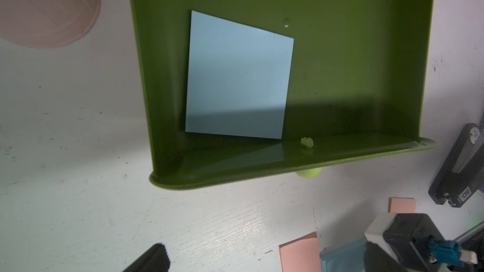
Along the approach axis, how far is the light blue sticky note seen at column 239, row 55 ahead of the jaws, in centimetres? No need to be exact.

9

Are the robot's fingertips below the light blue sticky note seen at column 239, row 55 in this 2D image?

yes

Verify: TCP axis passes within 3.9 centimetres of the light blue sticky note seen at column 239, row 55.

no

